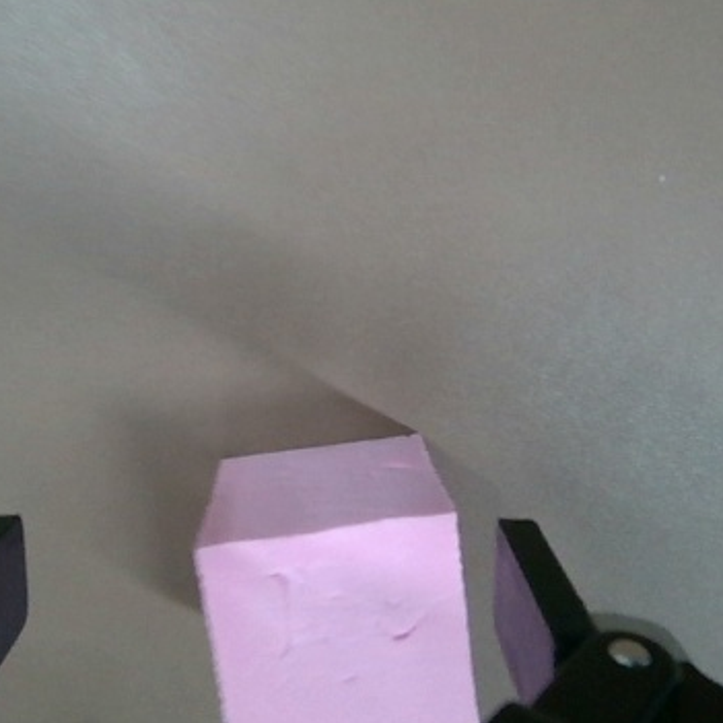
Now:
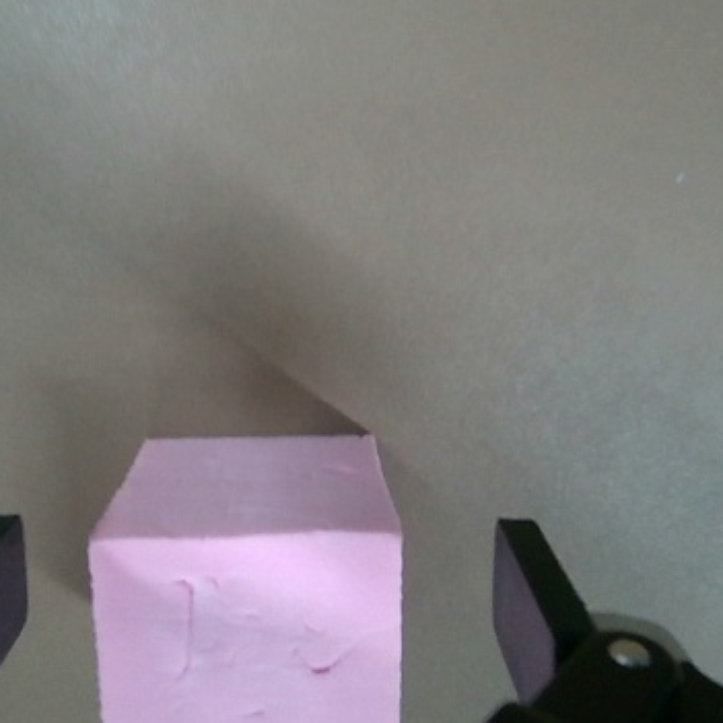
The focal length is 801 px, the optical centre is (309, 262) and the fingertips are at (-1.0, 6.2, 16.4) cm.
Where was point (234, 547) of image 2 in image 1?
[316, 540]
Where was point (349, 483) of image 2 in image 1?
[404, 476]
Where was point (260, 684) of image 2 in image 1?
[351, 654]
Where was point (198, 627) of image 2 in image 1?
[293, 611]
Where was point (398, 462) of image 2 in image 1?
[444, 454]
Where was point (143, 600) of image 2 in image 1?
[244, 594]
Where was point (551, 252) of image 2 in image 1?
[556, 256]
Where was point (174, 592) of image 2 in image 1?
[269, 584]
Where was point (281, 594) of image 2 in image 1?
[360, 576]
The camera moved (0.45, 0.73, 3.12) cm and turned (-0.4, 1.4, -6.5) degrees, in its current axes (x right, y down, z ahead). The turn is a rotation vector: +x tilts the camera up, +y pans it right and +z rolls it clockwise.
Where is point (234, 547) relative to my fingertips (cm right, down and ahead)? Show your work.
Same point in image 1: (316, 540)
Lens distortion: small
Without the rotation = (316, 540) rotated by (0.4, -1.4, 6.5) degrees = (265, 532)
Disparity in x = 265 − 234 = 31 px
Pixels from centre = 265 − 309 = -44 px
Depth = (focal length × move right − pixels from centre × move ahead) / disparity = (801 × 0.45 − (-44) × 3.12) / 31 = (360.45 − (-137.28)) / 31 = 497.73 / 31 = 16.1 cm
Right of the camera = (x − centre x) × depth / focal length = (234 − 309) × 16.1 / 801 = -1.5 cm
Down from the camera = (y − centre y) × depth / focal length = (547 − 262) × 16.1 / 801 = 5.7 cm
Offset = (right, down, depth) − fingertips = (-1.5, 5.7, 16.1) − (-1.0, 6.2, 16.4) = (-0.5, -0.5, -0.3) cm
Would closing now pinch that exact spot? yes
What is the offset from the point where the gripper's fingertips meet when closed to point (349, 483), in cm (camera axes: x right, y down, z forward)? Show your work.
Same point in image 1: (404, 476)
Lens distortion: small
Without the rotation = (404, 476) rotated by (0.4, -1.4, 6.5) degrees = (360, 478)
Disparity in x = 360 − 349 = 11 px
Pixels from centre = 360 − 309 = 51 px
Depth = (focal length × move right − pixels from centre × move ahead) / disparity = (801 × 0.45 − 51 × 3.12) / 11 = (360.45 − 159.12) / 11 = 201.33 / 11 = 18.3 cm
Right of the camera = (x − centre x) × depth / focal length = (349 − 309) × 18.3 / 801 = 0.9 cm
Down from the camera = (y − centre y) × depth / focal length = (483 − 262) × 18.3 / 801 = 5.0 cm
Offset = (right, down, depth) − fingertips = (0.9, 5.0, 18.3) − (-1.0, 6.2, 16.4) = (1.9, -1.2, 1.9) cm
Would closing now pinch that exact spot? no
